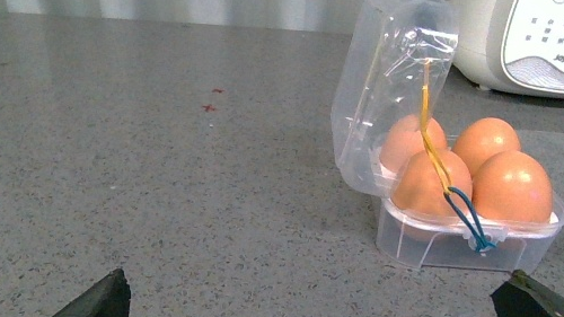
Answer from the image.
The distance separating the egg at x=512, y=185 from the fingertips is 184 millimetres.
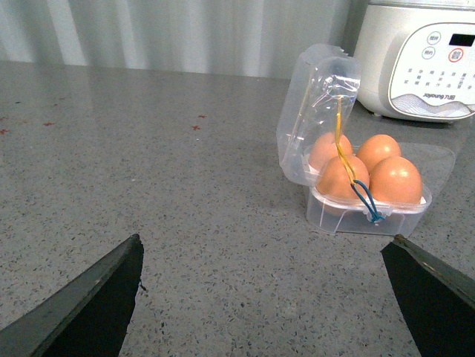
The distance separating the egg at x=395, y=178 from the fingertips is 184 millimetres.
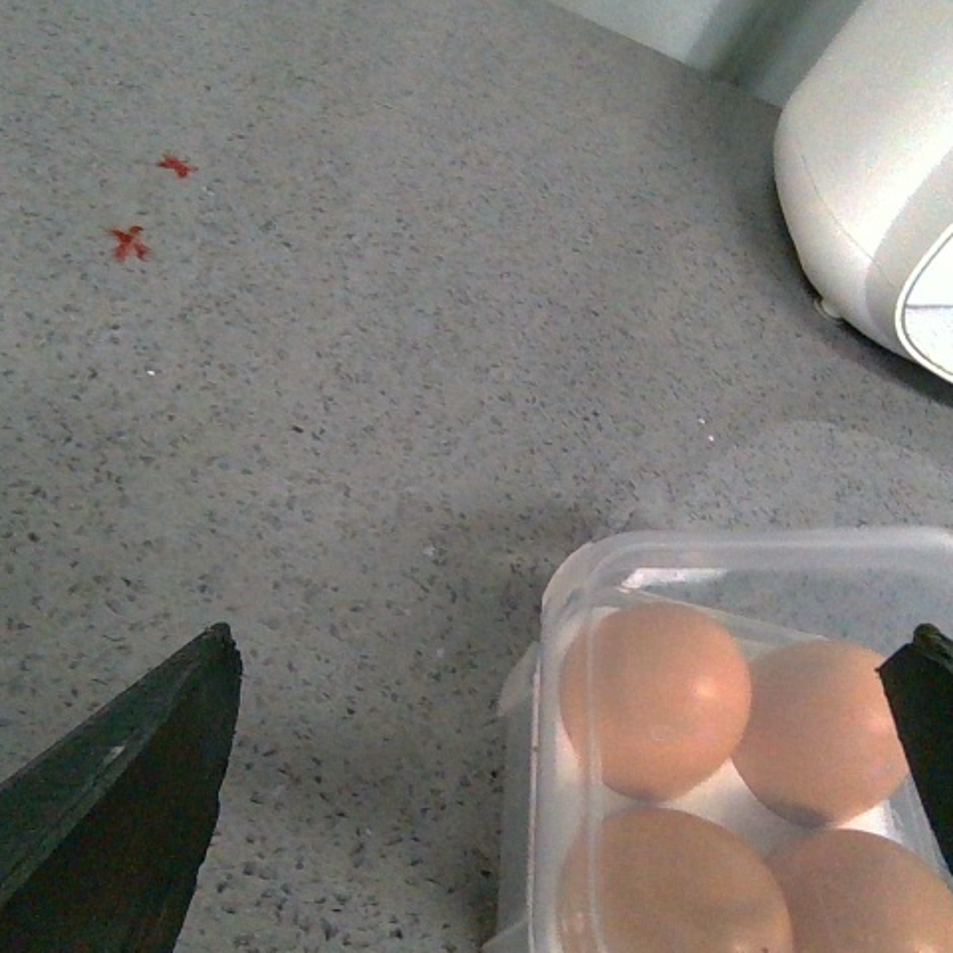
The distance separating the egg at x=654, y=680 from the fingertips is 68 millimetres.
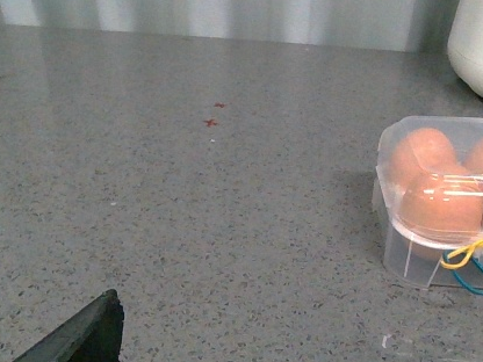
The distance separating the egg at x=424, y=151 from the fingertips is 203 millimetres.
